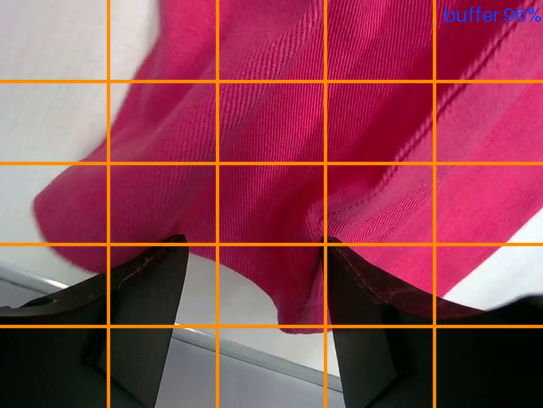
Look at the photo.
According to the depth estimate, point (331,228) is fifteen centimetres from the camera.
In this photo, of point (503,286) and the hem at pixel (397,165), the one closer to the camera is the hem at pixel (397,165).
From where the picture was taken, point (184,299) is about twenty centimetres away.
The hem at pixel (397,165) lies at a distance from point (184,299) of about fourteen centimetres.
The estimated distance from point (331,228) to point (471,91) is seven centimetres.
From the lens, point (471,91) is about twelve centimetres away.
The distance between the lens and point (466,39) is twelve centimetres.
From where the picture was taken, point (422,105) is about thirteen centimetres away.
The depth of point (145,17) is twelve centimetres.
